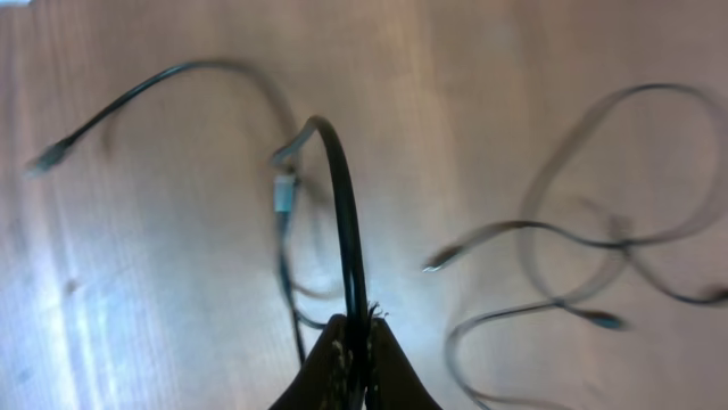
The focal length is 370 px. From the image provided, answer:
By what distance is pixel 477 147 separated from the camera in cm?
36.9

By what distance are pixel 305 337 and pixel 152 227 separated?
165 millimetres

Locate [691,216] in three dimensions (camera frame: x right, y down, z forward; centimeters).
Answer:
(37.8, 1.3, 42.3)

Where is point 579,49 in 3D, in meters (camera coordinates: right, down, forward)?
(0.229, -0.166, 0.389)

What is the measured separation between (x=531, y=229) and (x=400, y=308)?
0.159 meters

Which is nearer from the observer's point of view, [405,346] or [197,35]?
[197,35]

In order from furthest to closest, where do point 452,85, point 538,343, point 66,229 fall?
point 538,343
point 452,85
point 66,229

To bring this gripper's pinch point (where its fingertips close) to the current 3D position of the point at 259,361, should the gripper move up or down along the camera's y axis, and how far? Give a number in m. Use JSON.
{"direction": "down", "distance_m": 0.107}

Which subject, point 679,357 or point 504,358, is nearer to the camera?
point 504,358

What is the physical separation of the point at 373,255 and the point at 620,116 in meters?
0.312

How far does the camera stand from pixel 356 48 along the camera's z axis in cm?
34.3

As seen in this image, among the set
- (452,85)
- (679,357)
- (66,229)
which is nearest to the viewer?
(66,229)

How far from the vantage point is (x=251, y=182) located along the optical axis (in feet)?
1.077

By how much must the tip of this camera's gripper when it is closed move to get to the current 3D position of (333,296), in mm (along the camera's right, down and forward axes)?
(-28, 51, 249)

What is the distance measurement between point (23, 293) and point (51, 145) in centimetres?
12.2

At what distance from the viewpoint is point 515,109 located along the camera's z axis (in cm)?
37.6

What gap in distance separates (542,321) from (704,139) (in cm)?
29.0

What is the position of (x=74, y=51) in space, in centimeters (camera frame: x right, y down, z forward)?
(-23.8, -12.6, 29.9)

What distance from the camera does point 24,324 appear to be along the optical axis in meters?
0.297

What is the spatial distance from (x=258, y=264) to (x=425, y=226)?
6.32 inches

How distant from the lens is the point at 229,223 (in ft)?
1.068

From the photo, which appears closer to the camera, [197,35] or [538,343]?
[197,35]

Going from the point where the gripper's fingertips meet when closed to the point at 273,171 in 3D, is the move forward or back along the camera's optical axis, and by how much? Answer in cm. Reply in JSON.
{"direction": "forward", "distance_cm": 23.6}

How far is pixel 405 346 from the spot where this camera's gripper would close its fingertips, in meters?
0.286

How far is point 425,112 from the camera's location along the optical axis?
358 mm

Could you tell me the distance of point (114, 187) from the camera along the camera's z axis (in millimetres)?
307

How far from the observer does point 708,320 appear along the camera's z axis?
0.431 meters
